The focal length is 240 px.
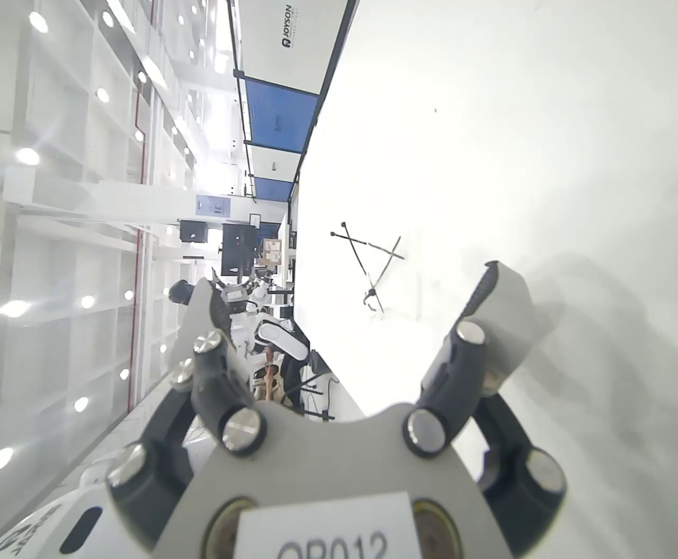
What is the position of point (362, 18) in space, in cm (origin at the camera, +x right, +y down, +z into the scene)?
(0.7, -34.9, 34.0)

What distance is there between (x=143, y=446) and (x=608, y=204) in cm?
16.2

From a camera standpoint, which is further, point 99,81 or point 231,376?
point 99,81

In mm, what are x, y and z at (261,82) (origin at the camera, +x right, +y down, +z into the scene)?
(-1012, -1887, 2491)

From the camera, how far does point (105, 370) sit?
3593 millimetres

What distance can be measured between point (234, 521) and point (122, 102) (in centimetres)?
565.4

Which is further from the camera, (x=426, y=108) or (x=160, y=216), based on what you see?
(x=160, y=216)

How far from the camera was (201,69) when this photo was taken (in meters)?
4.253

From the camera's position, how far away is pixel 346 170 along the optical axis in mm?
400

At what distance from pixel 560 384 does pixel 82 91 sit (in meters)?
5.223

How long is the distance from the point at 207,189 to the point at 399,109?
228.49 inches

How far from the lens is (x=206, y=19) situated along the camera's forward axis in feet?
13.753

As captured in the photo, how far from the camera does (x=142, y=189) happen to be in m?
3.185

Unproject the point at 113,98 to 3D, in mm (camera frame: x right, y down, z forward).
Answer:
(-3612, -2414, 3484)

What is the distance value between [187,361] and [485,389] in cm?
10.0

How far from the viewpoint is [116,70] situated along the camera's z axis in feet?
11.416

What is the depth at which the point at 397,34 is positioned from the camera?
249mm

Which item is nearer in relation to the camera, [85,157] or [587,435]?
[587,435]

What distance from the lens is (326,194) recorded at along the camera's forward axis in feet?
1.687

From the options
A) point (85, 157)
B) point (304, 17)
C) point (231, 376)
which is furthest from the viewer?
point (85, 157)

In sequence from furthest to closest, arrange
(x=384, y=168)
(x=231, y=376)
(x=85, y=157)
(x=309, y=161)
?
(x=85, y=157)
(x=309, y=161)
(x=384, y=168)
(x=231, y=376)

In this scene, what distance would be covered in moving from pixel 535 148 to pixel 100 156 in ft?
17.165

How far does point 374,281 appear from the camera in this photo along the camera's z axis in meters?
0.283
